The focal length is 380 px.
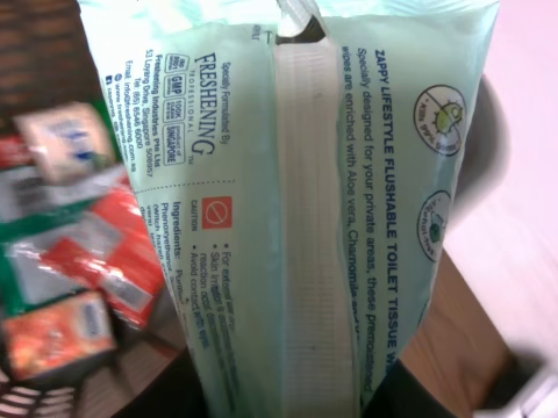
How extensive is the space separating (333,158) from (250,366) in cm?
3.9

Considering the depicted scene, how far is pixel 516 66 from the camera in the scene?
1.341ft

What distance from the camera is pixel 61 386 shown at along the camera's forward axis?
32.0 cm

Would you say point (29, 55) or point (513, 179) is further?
point (513, 179)

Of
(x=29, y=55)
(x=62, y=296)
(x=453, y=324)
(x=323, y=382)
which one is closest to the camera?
(x=323, y=382)

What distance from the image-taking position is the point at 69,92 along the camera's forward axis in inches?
13.91

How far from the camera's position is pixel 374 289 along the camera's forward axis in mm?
65

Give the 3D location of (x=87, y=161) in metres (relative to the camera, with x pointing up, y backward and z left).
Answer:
(0.043, -0.345, 0.175)

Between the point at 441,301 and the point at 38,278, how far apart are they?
0.53m

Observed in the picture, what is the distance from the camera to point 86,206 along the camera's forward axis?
0.37 metres

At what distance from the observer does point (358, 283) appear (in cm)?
6.5

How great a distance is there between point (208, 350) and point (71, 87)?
1.192ft

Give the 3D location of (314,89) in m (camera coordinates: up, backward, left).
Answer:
(0.022, -0.071, -0.007)

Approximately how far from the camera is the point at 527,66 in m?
0.40

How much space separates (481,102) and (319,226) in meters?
0.28

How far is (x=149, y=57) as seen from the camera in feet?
0.25

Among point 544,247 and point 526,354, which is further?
point 526,354
